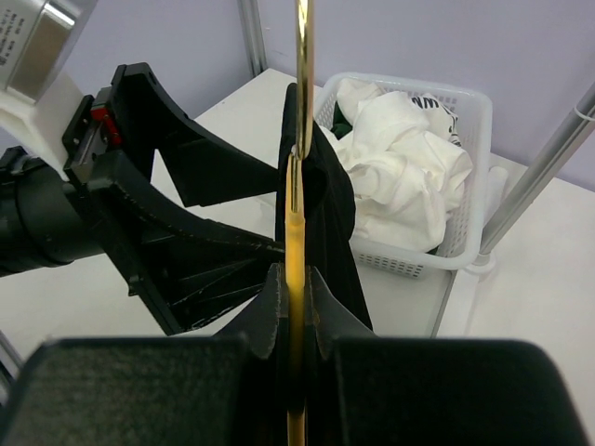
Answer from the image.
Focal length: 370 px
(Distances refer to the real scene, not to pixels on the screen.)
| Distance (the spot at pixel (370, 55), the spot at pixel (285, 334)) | 68.9 centimetres |
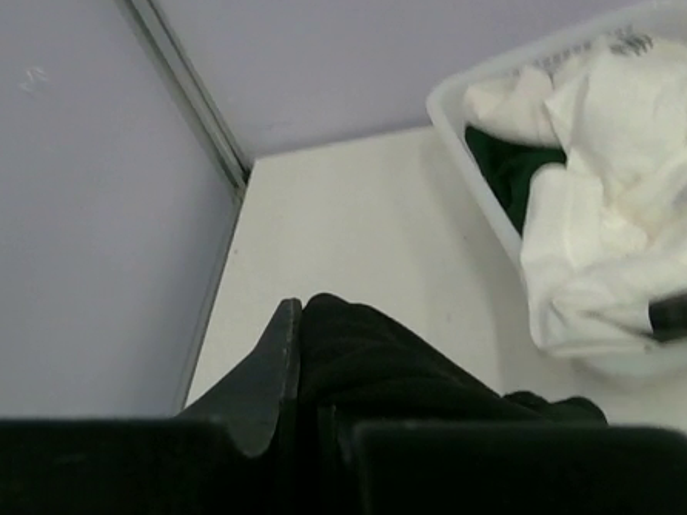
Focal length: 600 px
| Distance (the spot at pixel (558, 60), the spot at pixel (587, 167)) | 17.4 centimetres |
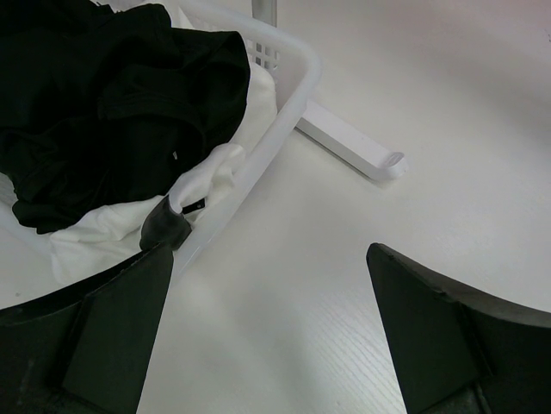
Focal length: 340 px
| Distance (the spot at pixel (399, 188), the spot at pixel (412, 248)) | 6.6 centimetres |
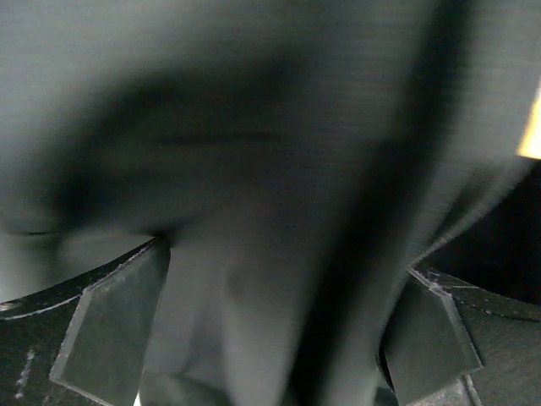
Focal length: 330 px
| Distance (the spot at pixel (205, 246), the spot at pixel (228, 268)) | 1.2 centimetres |
